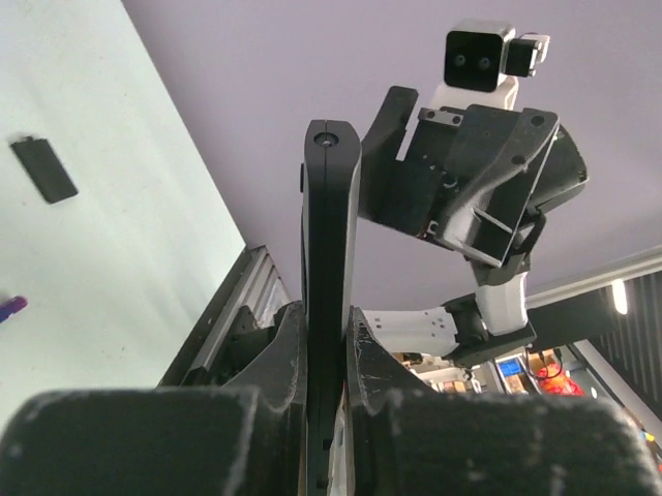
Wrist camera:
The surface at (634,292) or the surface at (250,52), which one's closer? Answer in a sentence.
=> Checking the surface at (250,52) against the surface at (634,292), the one with less depth is the surface at (250,52).
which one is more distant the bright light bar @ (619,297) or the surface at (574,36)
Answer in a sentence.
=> Of the bright light bar @ (619,297) and the surface at (574,36), the one farther from the camera is the bright light bar @ (619,297).
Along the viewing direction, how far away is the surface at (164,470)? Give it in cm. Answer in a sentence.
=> Relative to the camera, the surface at (164,470) sits at a depth of 3 cm.
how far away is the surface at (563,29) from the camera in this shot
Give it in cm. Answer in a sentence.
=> The range from the camera to the surface at (563,29) is 63 cm.
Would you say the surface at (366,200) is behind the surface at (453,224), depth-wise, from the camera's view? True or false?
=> True
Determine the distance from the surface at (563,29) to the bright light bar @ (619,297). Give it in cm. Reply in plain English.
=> Straight-line distance, the surface at (563,29) to the bright light bar @ (619,297): 352 cm.
